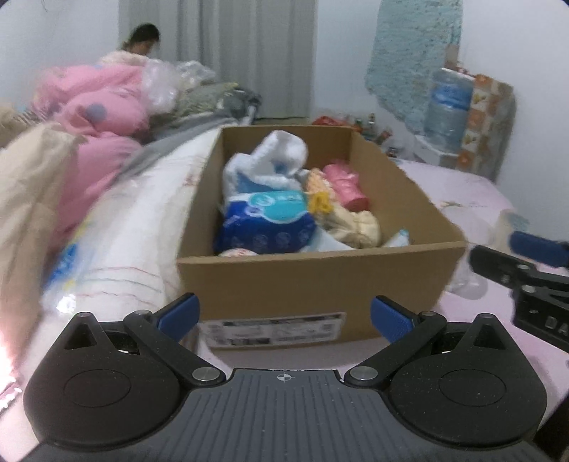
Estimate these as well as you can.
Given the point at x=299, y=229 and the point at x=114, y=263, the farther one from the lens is the point at x=299, y=229.
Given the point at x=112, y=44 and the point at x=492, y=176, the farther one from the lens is the point at x=112, y=44.
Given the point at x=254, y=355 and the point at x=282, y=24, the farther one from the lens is the point at x=282, y=24.
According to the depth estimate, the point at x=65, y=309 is 158 millimetres from the camera.
